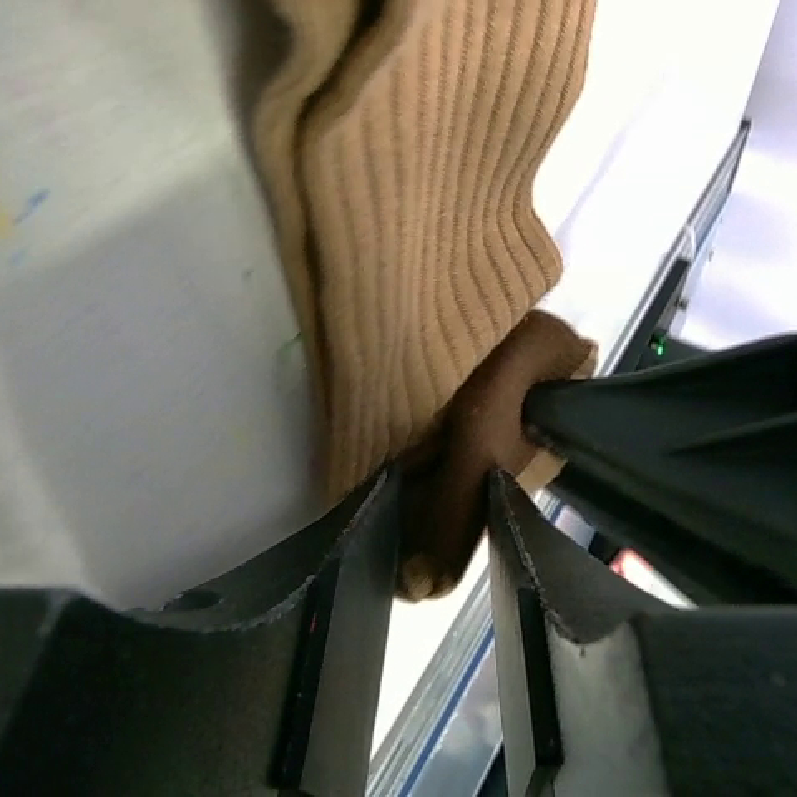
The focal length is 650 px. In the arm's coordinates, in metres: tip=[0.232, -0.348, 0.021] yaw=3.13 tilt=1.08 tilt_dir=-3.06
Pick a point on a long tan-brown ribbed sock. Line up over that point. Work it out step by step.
Long tan-brown ribbed sock: at (427, 132)
Going straight down, the gripper lands at: (438, 479)
Error right in the image ≈ 0.010 m
Error up in the image ≈ 0.075 m
Image right, in the arm's axes = (cos(yaw), sin(yaw)) = (cos(3.13), sin(3.13)) = (-1.000, 0.012)
Image up, in the arm's axes = (-sin(yaw), cos(yaw)) = (-0.012, -1.000)
Move = error right * image right + error up * image up = 0.010 * (-1.000, 0.012) + 0.075 * (-0.012, -1.000) = (-0.011, -0.075) m
Goal = tip + move = (0.232, -0.348) + (-0.011, -0.075) = (0.221, -0.423) m
Distance to move = sqrt((-0.011)^2 + (-0.075)^2) = 0.076 m
Lined up already (within 0.02 m)? 0.076 >= 0.02, so no
